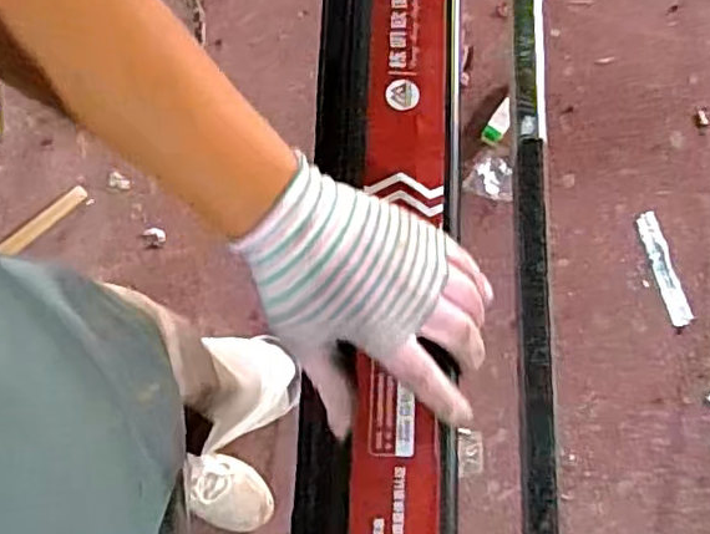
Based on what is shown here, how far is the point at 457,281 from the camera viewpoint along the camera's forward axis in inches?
17.41

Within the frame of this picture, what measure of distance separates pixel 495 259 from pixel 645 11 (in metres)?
0.700

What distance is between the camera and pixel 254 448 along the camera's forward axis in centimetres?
137.5

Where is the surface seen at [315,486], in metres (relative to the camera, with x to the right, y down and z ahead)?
(-0.025, 0.140, 0.479)

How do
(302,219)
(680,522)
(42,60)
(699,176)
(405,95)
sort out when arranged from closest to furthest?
(42,60), (302,219), (405,95), (680,522), (699,176)

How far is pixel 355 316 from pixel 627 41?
4.774 ft

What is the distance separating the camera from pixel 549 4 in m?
1.643

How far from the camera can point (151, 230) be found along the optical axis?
1473 mm

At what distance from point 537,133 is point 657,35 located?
1251 mm

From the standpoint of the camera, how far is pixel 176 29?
0.370m

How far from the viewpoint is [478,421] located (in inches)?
57.51

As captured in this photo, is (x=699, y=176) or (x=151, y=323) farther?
(x=699, y=176)

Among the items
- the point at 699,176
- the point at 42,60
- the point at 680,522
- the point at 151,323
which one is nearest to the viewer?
the point at 42,60

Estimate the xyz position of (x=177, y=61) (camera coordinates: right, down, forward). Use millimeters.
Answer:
(-90, -104, 373)

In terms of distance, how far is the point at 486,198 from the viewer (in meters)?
1.500

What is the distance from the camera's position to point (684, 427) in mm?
1426

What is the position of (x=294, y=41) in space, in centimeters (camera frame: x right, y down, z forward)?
(-12.6, -47.2, 153.6)

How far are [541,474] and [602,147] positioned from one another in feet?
3.794

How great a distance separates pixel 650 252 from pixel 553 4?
601mm

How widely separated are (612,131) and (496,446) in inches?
27.50

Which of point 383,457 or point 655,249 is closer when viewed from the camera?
point 383,457

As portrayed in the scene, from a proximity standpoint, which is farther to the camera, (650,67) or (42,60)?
(650,67)

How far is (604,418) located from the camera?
1.415m
